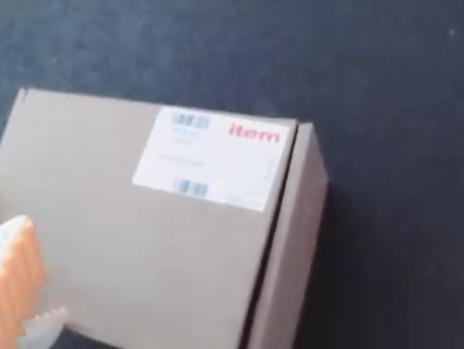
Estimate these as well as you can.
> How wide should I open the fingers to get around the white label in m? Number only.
0.044
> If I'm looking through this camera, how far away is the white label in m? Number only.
0.293
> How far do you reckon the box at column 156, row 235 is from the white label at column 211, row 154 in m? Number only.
0.047
